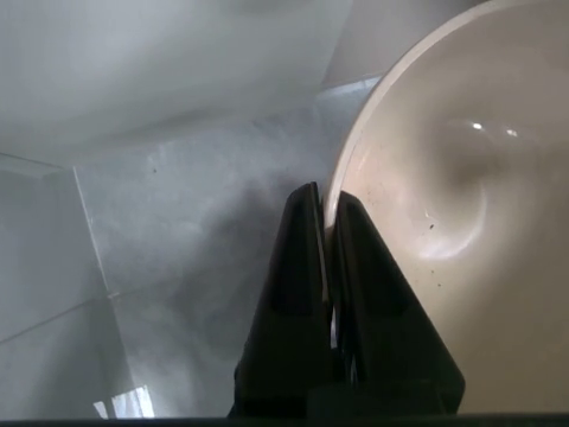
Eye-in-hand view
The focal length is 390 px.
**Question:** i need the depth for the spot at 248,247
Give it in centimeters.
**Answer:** 70 centimeters

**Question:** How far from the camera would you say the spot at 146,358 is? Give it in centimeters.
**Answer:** 69 centimeters

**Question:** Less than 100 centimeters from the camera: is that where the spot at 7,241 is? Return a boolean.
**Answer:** True

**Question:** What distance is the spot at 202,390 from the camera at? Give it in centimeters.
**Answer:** 69 centimeters

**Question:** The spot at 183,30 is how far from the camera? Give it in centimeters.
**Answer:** 28 centimeters

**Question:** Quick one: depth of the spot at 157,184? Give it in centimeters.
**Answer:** 70 centimeters

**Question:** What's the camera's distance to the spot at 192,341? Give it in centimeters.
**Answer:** 70 centimeters

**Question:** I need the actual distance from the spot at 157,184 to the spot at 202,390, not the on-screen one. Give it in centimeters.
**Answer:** 38 centimeters

